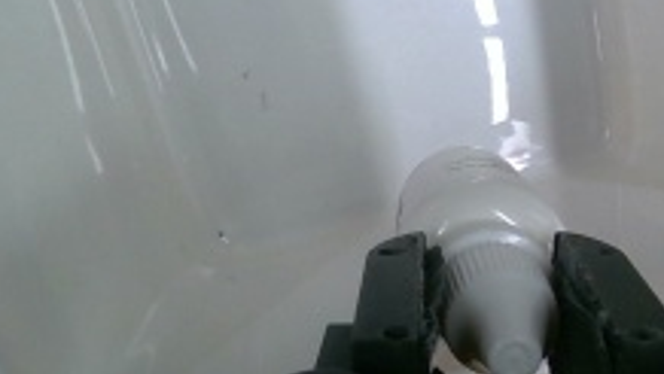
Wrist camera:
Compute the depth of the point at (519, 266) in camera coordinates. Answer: 9.5 centimetres
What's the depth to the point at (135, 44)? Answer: 22.9 centimetres
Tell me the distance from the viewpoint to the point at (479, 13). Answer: 22.5 centimetres
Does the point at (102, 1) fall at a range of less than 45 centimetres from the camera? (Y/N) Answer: Y
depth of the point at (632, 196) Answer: 19.1 centimetres
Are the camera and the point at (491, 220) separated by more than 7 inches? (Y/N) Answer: N
